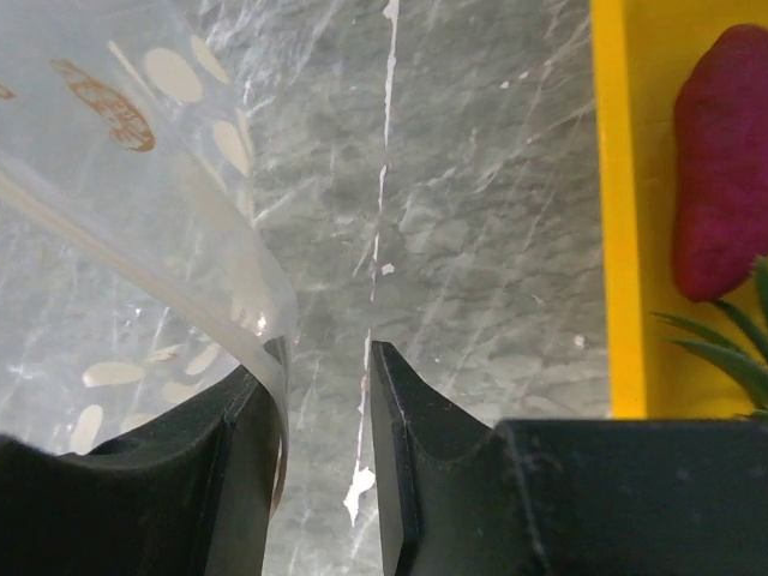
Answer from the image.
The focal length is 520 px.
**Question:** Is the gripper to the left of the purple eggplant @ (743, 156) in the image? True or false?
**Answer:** true

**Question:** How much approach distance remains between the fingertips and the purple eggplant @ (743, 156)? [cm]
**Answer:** Approx. 8.6cm.

